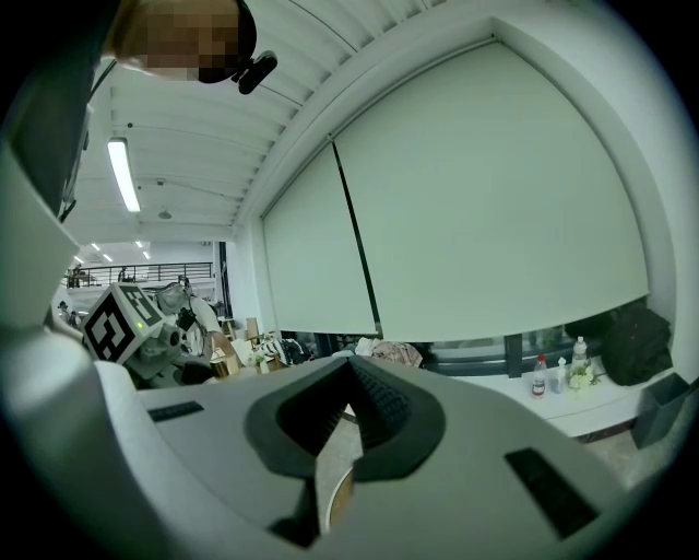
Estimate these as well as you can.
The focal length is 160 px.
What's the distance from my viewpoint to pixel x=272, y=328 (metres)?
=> 2.226 metres.
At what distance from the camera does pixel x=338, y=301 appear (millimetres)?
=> 1416 millimetres.
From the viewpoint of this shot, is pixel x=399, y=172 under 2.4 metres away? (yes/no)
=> Yes.
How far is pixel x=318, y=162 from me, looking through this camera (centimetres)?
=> 150.0 centimetres.
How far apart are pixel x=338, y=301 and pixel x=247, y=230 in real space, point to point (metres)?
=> 2.100 metres.
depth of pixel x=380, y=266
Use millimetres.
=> 1132 millimetres.
